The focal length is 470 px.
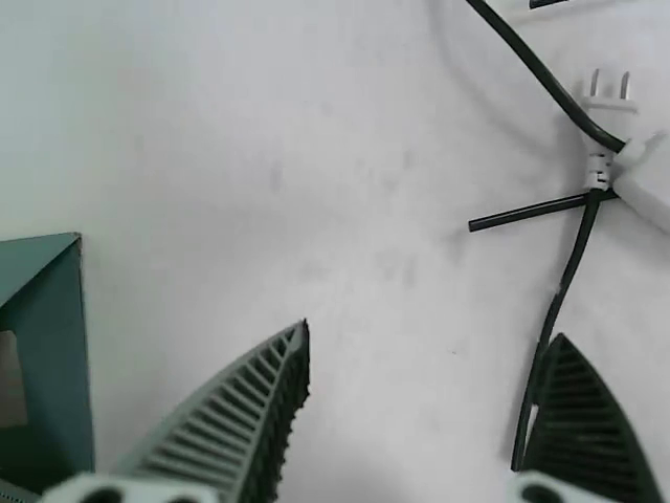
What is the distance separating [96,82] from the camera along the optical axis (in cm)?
22.2

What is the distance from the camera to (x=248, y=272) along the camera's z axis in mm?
213

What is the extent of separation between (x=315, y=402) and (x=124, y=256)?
110 millimetres

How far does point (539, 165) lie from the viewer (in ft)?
0.65

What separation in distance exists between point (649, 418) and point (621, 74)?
14.0 cm

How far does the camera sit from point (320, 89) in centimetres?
20.9

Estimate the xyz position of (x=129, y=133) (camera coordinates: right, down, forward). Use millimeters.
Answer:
(-90, -52, 220)

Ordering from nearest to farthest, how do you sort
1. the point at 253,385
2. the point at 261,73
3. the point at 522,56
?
the point at 253,385
the point at 522,56
the point at 261,73

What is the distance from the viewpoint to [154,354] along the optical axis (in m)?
0.22

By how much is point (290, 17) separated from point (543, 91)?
112 millimetres

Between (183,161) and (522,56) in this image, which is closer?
(522,56)

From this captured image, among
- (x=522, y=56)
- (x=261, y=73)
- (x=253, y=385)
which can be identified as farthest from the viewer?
(x=261, y=73)

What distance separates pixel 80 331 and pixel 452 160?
0.603 feet

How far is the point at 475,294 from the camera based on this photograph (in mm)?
201

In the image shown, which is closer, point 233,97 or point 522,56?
point 522,56

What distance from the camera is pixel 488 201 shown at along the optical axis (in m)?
0.20

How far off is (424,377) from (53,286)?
0.561 feet

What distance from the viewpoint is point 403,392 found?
205 millimetres

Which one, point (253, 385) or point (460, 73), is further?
point (460, 73)

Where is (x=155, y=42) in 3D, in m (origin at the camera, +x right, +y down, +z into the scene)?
(-0.077, -0.092, 0.218)

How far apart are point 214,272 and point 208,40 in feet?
0.34

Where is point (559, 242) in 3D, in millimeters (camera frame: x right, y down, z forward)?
(97, -1, 197)

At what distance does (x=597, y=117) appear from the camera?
7.58 inches
